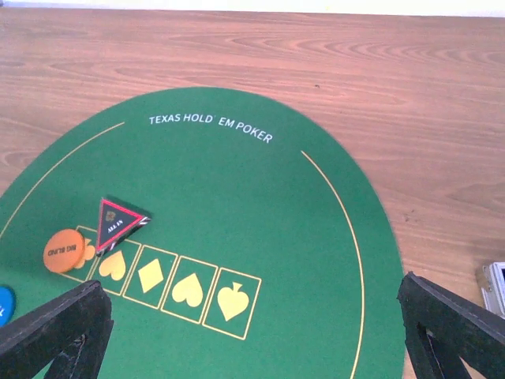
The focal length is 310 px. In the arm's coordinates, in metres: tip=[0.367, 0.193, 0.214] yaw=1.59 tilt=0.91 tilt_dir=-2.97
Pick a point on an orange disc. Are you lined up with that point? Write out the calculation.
Orange disc: at (64, 252)
Where the gripper would land if it went straight down: (298, 321)
Error right in the image ≈ -0.254 m
Error up in the image ≈ 0.072 m
Image right, in the arm's axes = (cos(yaw), sin(yaw)) = (cos(1.59), sin(1.59)) = (-0.019, 1.000)
Image up, in the arm's axes = (-sin(yaw), cos(yaw)) = (-1.000, -0.019)
Move = error right × image right + error up × image up = -0.254 × (-0.019, 1.000) + 0.072 × (-1.000, -0.019) = (-0.067, -0.255) m
New position = tip + move = (0.367, 0.193) + (-0.067, -0.255) = (0.300, -0.062) m
Length of the move = √((-0.067)² + (-0.255)²) = 0.264 m
Lined up (within 0.02 m)? 0.264 ≥ 0.02, so no
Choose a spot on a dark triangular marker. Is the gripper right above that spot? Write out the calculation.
Dark triangular marker: at (118, 220)
Where the gripper would land if it went straight down: (298, 321)
Error right in the image ≈ -0.187 m
Error up in the image ≈ 0.103 m
Image right, in the arm's axes = (cos(yaw), sin(yaw)) = (cos(1.59), sin(1.59)) = (-0.019, 1.000)
Image up, in the arm's axes = (-sin(yaw), cos(yaw)) = (-1.000, -0.019)
Move = error right × image right + error up × image up = -0.187 × (-0.019, 1.000) + 0.103 × (-1.000, -0.019) = (-0.099, -0.189) m
New position = tip + move = (0.367, 0.193) + (-0.099, -0.189) = (0.268, 0.004) m
Length of the move = √((-0.099)² + (-0.189)²) = 0.213 m
Lined up (within 0.02 m)? 0.213 ≥ 0.02, so no
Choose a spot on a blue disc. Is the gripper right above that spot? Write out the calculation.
Blue disc: at (8, 300)
Where the gripper would land if it went straight down: (298, 321)
Error right in the image ≈ -0.309 m
Error up in the image ≈ 0.023 m
Image right, in the arm's axes = (cos(yaw), sin(yaw)) = (cos(1.59), sin(1.59)) = (-0.019, 1.000)
Image up, in the arm's axes = (-sin(yaw), cos(yaw)) = (-1.000, -0.019)
Move = error right × image right + error up × image up = -0.309 × (-0.019, 1.000) + 0.023 × (-1.000, -0.019) = (-0.017, -0.309) m
New position = tip + move = (0.367, 0.193) + (-0.017, -0.309) = (0.350, -0.116) m
Length of the move = √((-0.017)² + (-0.309)²) = 0.309 m
Lined up (within 0.02 m)? 0.309 ≥ 0.02, so no
